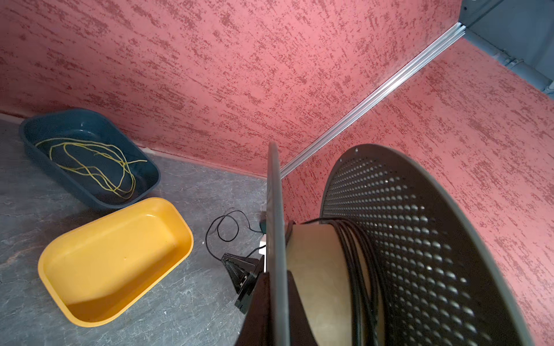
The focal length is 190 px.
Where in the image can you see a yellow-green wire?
[86,167]

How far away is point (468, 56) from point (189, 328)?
113.8 centimetres

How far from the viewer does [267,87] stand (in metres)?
0.601

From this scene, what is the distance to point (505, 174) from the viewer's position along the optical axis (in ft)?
1.874

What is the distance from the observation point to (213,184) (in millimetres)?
746

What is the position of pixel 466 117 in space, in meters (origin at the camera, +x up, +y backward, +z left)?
(0.167, -0.645, -0.635)

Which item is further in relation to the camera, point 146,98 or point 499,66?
point 499,66

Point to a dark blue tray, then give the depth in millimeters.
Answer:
(143,163), 530 millimeters

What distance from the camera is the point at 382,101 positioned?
82.0cm

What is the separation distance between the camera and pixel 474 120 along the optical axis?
0.631 metres

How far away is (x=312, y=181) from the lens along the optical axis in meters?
0.968

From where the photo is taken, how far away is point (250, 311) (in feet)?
0.230

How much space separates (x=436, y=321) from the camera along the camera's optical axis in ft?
0.247

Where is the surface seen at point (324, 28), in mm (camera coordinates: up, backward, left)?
(351, -511, -131)

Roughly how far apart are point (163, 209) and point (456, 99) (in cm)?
98.6

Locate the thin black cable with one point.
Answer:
[356,270]

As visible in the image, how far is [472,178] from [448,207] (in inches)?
30.70

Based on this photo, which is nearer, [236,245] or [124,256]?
[124,256]

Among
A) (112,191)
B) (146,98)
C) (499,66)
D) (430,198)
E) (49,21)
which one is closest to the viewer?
(430,198)

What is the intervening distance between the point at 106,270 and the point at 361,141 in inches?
35.58
